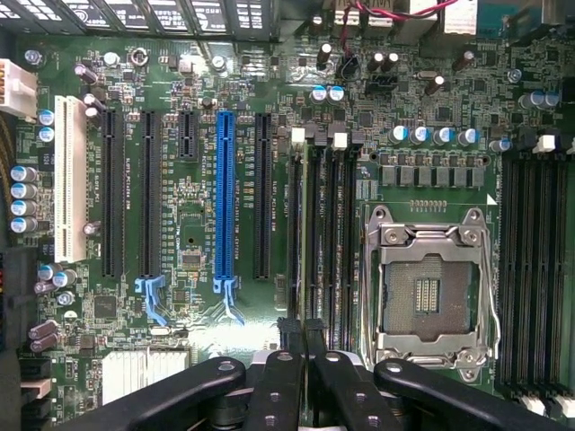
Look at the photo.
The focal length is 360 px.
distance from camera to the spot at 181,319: 7.9 inches
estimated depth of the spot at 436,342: 8.0 inches
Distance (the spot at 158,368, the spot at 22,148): 5.6 inches
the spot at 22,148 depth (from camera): 7.6 inches
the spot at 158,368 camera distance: 7.6 inches
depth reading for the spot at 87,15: 7.0 inches
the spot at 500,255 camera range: 8.2 inches
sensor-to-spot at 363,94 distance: 8.0 inches
